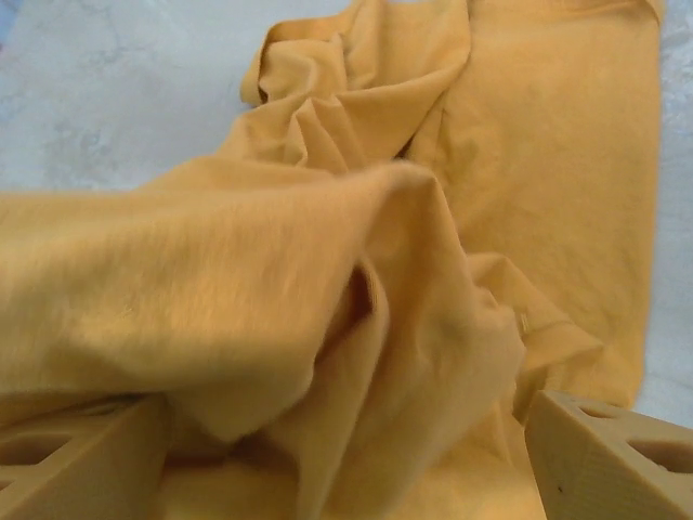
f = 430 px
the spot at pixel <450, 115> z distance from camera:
27cm
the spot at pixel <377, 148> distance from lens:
27cm
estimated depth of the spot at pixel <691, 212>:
23cm
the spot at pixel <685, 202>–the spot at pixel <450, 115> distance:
14cm
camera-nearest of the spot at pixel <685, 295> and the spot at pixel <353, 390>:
the spot at pixel <353, 390>
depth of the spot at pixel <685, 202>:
23cm
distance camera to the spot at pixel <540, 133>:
26cm
